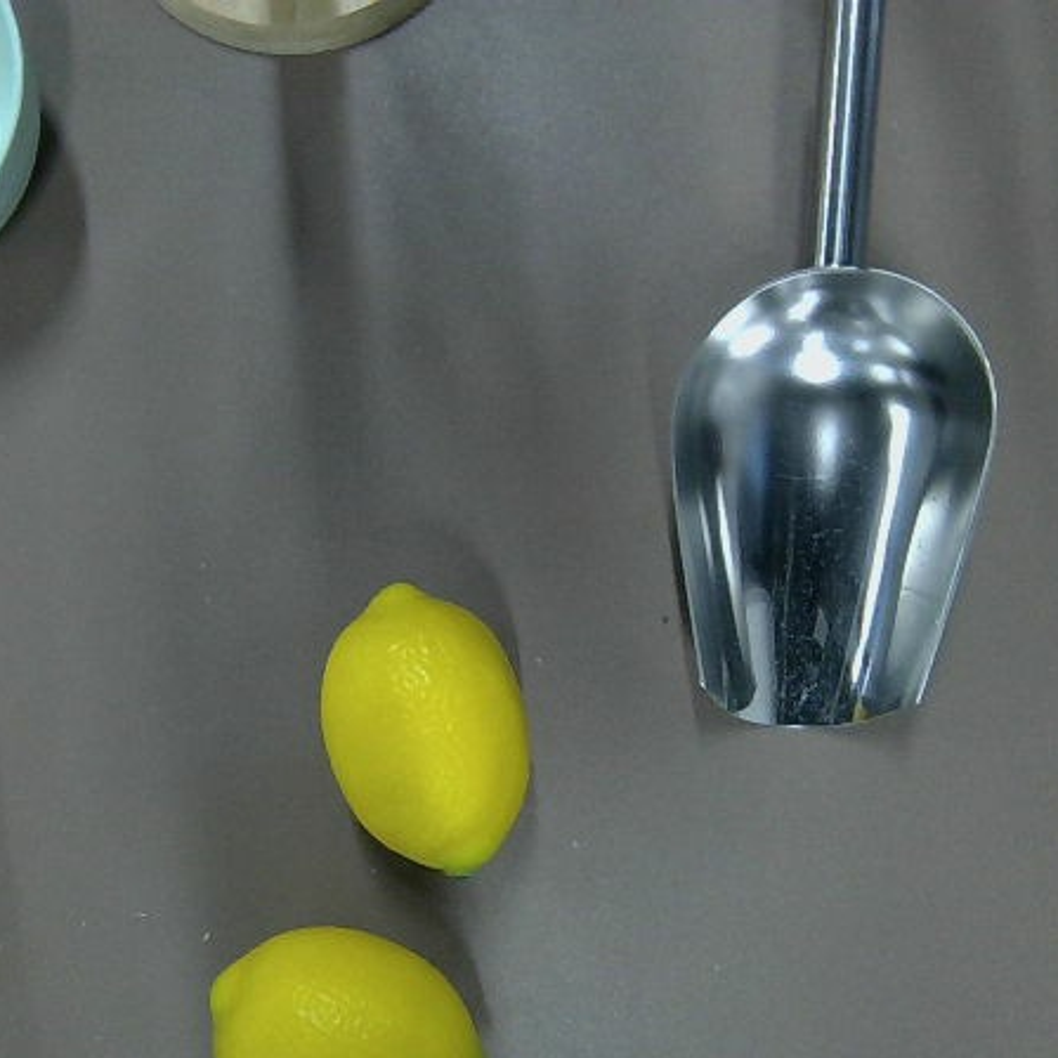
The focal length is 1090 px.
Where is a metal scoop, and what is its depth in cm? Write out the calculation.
Position in the image: (834, 414)
Edges: (690, 362), (985, 362)
Apparent span = 985 − 690 = 295 px
Real span ≈ 8.7 cm
Distance from the camera = focal length × real span / apparent span = 1090 × 8.7 / 295 = 32.1 cm
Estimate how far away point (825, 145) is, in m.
0.338
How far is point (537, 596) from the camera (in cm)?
38.2
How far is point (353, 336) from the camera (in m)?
0.397
